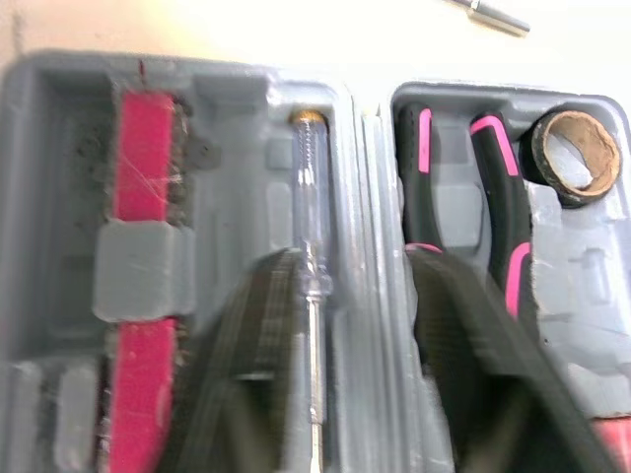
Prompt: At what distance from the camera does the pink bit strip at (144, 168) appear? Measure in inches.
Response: Approximately 4.9 in

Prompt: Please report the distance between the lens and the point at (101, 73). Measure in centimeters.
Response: Approximately 12.6 cm

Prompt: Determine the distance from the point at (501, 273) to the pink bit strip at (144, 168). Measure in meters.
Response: Approximately 0.131 m

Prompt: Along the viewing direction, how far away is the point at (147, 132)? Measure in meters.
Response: Approximately 0.125 m

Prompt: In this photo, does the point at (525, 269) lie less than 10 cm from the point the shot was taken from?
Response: No

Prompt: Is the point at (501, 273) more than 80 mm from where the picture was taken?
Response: Yes

